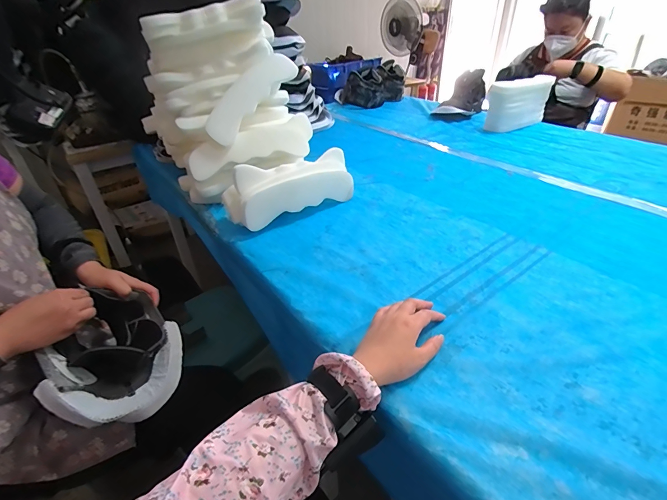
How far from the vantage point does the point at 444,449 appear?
350 millimetres

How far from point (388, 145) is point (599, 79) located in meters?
0.967

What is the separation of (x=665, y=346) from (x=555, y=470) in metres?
0.246

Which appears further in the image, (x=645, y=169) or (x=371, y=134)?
(x=371, y=134)

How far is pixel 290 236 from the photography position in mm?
700

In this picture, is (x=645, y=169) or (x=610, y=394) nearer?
(x=610, y=394)

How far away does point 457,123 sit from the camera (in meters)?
1.253

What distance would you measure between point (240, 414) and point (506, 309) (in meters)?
0.380

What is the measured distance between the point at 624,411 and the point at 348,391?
295 mm

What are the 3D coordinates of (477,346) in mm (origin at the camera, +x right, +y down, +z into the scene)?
(184, 123, 453)

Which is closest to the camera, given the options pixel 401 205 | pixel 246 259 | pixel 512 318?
pixel 512 318

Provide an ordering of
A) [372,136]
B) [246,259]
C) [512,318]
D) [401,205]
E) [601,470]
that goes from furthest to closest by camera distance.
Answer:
[372,136], [401,205], [246,259], [512,318], [601,470]

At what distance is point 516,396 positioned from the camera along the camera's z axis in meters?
0.395

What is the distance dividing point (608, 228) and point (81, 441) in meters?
1.000

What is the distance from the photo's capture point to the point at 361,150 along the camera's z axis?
1.089 m

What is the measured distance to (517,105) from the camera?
110.1 centimetres

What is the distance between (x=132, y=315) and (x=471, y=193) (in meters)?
0.762

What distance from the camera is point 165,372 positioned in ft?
1.930

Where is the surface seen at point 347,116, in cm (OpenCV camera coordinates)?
(5.5, -53.5, 142.0)

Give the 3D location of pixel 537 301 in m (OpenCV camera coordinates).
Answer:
(0.297, 0.075, 0.515)

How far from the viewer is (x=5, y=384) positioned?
0.574m

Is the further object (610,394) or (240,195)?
(240,195)

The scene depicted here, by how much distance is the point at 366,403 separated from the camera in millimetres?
377
